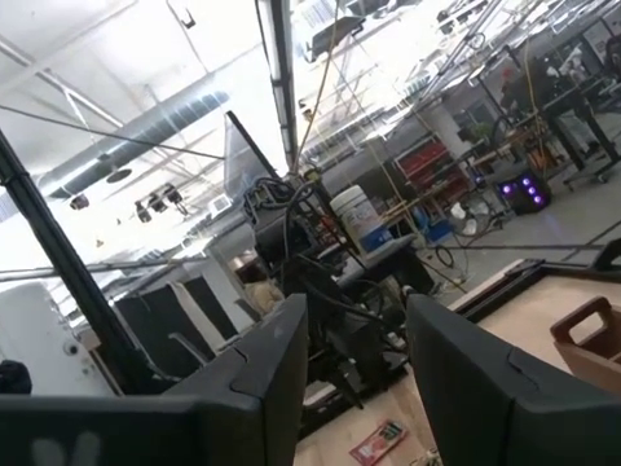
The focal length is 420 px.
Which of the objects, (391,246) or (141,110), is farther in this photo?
(141,110)

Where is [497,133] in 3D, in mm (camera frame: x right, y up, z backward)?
(1984, 1048, -4419)

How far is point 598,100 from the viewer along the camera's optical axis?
408.2cm

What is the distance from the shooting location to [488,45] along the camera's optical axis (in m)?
4.38

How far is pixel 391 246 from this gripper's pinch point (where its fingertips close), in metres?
1.13

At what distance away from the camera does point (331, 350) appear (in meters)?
0.56

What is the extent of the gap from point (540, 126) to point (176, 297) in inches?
156.78

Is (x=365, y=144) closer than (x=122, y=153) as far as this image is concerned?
No

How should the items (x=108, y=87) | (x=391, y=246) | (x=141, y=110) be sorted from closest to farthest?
(x=391, y=246), (x=108, y=87), (x=141, y=110)

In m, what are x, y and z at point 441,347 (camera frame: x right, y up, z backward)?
(0.026, -0.022, -0.081)

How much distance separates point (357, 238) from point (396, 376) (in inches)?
21.34

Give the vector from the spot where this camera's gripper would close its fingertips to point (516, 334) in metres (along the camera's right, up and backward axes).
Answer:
(0.301, -0.135, -0.520)

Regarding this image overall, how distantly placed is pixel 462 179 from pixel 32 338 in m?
4.33

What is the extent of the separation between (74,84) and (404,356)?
340.6 centimetres

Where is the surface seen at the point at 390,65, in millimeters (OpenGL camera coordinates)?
(839, 1758, -4406)

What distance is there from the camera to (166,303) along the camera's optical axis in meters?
3.72

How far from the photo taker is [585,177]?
4.12m

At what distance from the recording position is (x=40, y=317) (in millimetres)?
3552

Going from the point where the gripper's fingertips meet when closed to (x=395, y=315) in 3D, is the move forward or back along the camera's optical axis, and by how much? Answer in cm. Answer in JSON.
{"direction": "forward", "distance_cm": 47.9}

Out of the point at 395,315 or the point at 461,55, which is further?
the point at 461,55

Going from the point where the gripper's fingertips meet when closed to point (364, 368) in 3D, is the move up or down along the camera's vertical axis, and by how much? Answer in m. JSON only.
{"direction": "down", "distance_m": 0.223}

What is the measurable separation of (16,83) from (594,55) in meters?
5.00

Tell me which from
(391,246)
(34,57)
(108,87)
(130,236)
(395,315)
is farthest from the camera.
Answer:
(130,236)

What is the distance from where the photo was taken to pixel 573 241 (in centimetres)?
313.5

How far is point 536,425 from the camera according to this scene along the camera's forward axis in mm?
53

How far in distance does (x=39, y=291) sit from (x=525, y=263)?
394.9 centimetres

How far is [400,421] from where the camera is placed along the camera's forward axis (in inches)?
23.49
